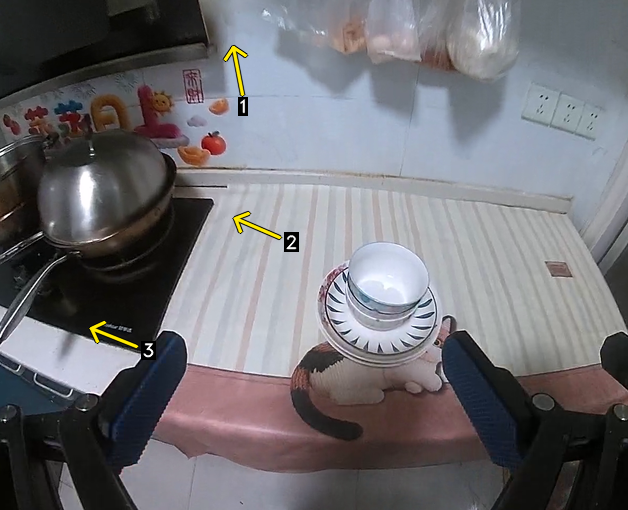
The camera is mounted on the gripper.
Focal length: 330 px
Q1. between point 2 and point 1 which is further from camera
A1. Point 2

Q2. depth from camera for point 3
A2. Around 47.4 centimetres

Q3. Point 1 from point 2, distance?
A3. Around 36.2 centimetres

